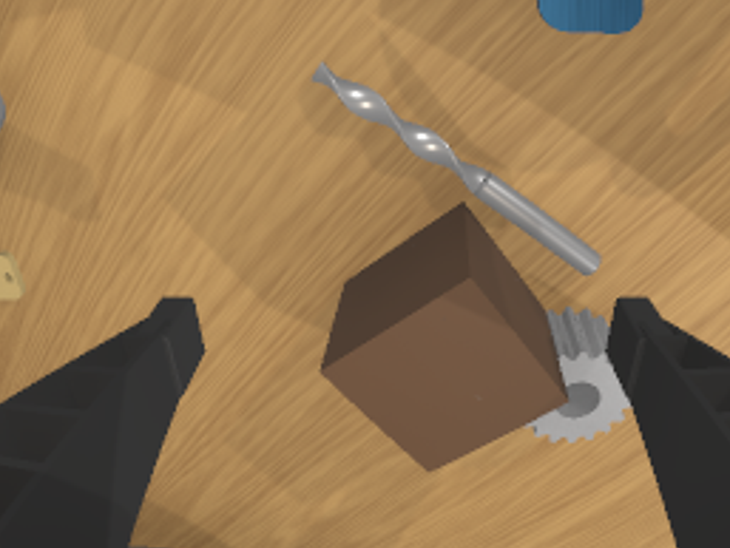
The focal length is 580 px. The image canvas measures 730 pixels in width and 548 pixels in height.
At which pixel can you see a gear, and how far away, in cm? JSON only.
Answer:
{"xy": [583, 367], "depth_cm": 15.3}

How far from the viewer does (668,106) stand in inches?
5.41

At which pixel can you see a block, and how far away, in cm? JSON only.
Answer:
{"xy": [444, 344], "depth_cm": 13.0}

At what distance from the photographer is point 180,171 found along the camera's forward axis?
16.4cm

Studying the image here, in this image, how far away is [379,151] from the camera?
0.155 meters

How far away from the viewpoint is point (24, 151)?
0.166 metres

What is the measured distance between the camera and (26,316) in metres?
0.199

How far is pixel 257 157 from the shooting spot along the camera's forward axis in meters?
0.160

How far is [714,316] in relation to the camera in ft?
0.545

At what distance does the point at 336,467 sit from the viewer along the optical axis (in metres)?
0.216
